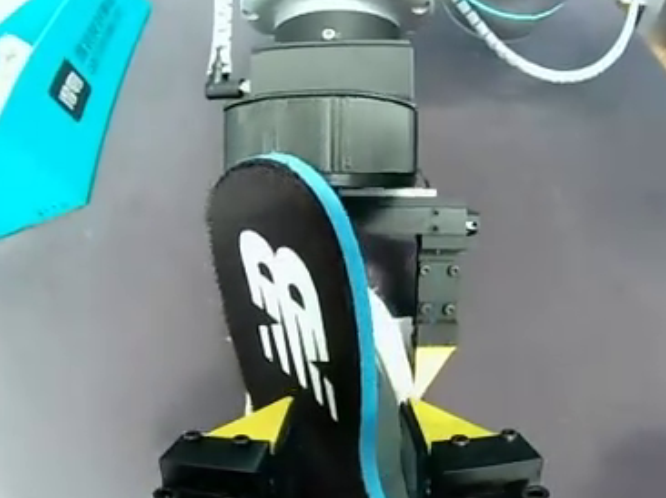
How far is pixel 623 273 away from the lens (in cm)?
22.1

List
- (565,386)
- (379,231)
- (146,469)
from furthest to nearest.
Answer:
(146,469), (565,386), (379,231)

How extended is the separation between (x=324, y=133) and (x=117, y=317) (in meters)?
0.267

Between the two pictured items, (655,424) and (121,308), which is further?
(121,308)

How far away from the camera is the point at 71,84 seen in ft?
1.005

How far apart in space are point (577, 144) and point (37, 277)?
53.0cm

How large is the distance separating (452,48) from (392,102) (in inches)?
11.08

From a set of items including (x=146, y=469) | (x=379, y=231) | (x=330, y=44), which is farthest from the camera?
(x=146, y=469)

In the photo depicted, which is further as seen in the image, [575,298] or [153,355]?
[153,355]

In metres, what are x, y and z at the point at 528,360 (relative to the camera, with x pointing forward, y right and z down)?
(0.216, 0.125, 0.072)

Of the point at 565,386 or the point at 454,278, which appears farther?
the point at 565,386

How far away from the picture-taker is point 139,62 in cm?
41.0

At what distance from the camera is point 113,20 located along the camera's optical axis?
372 mm

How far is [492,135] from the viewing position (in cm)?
28.0

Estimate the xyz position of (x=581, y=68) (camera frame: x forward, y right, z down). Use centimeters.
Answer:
(29.2, 24.3, -18.2)

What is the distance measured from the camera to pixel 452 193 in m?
0.268

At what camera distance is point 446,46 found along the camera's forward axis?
12.79 inches

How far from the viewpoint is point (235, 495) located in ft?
0.239

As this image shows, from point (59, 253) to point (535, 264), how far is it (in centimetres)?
42.6

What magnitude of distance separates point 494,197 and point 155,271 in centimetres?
26.8

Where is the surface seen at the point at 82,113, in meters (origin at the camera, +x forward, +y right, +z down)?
(0.328, -0.267, -0.144)

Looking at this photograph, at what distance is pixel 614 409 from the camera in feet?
0.623

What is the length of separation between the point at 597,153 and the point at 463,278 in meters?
0.167
